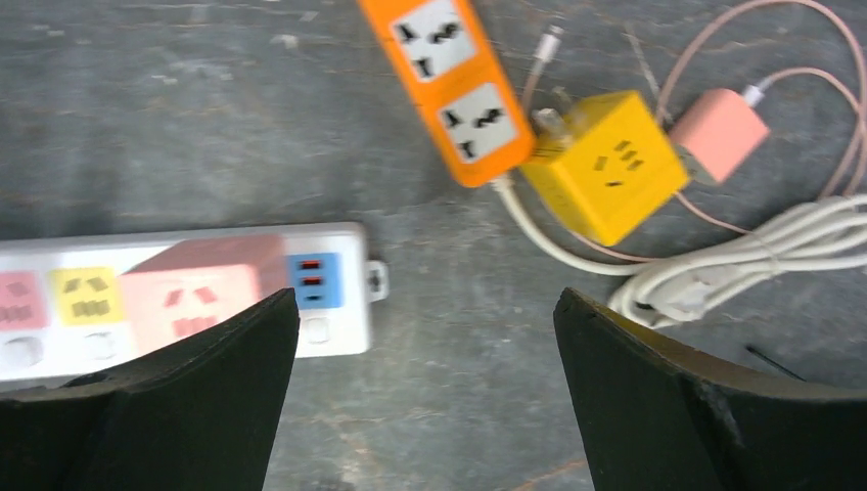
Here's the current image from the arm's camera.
[request] If this photo were rotated 180 degrees, would the plug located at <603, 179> end up to the right or left of the orange power strip located at <428, 31>?
[reply] Left.
[request] If the two objects switched spots, which would shift right in the camera's view, the white power strip located at <52, 350> or the plug?
[reply] The white power strip.
[request] If someone named the wrong side of the orange power strip located at <428, 31> for the white power strip located at <52, 350> from the camera's view, which side would the error say: right or left?
[reply] Right.
